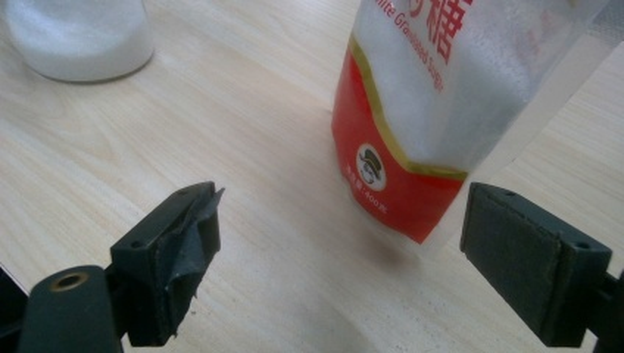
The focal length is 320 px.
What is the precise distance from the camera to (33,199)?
0.497 ft

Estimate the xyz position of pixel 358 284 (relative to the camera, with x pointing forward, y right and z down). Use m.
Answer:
(0.152, 0.022, 0.051)

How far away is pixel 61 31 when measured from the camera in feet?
0.599

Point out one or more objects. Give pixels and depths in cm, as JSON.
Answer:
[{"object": "mug", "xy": [75, 36], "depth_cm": 18.6}, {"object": "bag", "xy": [418, 111], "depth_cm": 11.6}]

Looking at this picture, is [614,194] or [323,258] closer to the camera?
[323,258]

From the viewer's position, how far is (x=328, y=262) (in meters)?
0.156

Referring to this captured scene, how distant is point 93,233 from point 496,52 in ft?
0.568

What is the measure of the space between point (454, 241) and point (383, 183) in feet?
0.217

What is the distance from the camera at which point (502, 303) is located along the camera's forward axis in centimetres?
15.8

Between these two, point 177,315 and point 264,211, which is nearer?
point 177,315

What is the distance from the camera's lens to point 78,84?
201 mm

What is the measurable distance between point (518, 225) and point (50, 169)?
0.203 metres

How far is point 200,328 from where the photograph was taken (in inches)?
5.11

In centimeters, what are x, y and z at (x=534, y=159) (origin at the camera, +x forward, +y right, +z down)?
(23.2, 16.3, -1.2)

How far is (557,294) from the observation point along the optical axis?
0.065 metres

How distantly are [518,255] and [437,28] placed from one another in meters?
0.072

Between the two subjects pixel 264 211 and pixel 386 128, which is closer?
pixel 386 128

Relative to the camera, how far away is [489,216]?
0.279 feet
